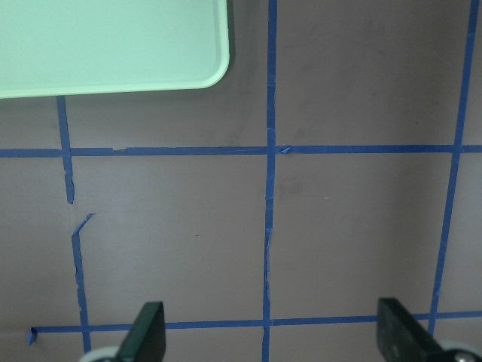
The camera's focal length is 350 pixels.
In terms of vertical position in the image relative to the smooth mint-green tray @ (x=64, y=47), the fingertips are further down.
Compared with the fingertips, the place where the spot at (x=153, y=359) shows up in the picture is lower.
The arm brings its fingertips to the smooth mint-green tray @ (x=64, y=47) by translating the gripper 21.0 cm left, 18.2 cm up and 24.0 cm forward.
